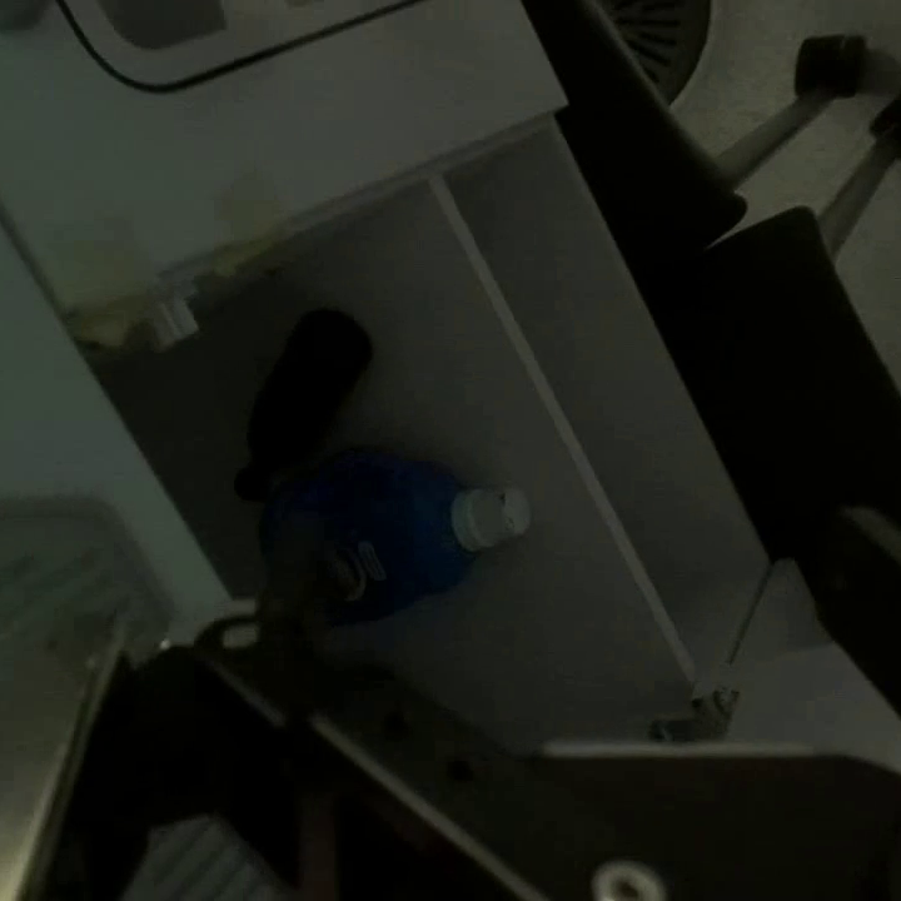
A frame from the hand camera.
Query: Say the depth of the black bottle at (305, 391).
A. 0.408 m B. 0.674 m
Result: A. 0.408 m
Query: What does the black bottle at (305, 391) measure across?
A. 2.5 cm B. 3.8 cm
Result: B. 3.8 cm
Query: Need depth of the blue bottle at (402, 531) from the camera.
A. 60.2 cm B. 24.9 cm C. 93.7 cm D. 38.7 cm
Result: D. 38.7 cm
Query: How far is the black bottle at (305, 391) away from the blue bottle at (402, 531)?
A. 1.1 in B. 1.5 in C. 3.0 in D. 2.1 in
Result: C. 3.0 in
